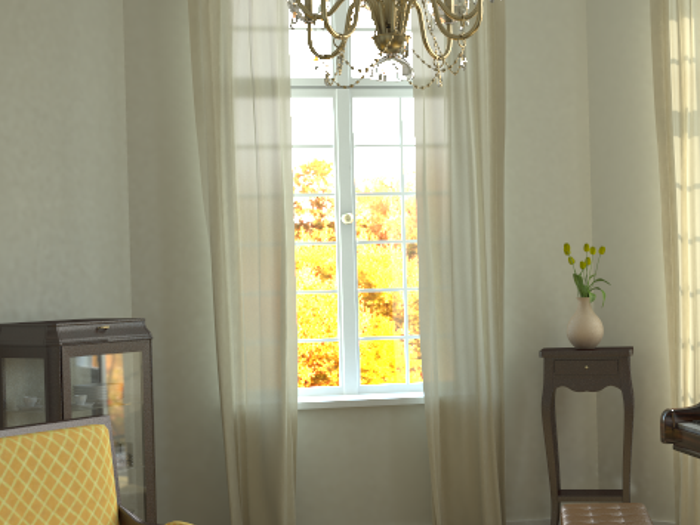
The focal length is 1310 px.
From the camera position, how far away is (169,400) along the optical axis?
293 inches

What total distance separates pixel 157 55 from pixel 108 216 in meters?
0.95

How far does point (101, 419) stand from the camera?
4819mm

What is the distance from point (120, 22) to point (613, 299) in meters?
3.23

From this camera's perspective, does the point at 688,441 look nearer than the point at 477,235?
Yes

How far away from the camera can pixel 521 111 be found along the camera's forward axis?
7711mm

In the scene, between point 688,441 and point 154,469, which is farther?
point 154,469

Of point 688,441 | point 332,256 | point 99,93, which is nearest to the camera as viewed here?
point 688,441

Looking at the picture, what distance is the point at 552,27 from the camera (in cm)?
774

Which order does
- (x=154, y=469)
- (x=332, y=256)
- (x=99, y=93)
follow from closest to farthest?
(x=154, y=469) < (x=99, y=93) < (x=332, y=256)

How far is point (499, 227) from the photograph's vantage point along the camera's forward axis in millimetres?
7514

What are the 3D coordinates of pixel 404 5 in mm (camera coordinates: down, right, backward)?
(-742, 159, -3790)

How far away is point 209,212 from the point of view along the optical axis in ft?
23.9

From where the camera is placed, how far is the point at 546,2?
25.4 feet

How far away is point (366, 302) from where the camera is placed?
311 inches

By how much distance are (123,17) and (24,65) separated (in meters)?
0.77

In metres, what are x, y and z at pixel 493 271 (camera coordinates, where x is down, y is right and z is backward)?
(0.05, 0.83, -7.55)

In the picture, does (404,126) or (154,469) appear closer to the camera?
(154,469)

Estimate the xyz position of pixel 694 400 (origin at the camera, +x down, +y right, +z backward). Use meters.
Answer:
(0.76, 1.90, -7.12)

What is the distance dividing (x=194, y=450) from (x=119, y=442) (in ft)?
3.00

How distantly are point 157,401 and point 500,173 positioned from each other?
233 cm

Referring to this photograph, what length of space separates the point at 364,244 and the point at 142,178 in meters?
1.38

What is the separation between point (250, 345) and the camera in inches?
289
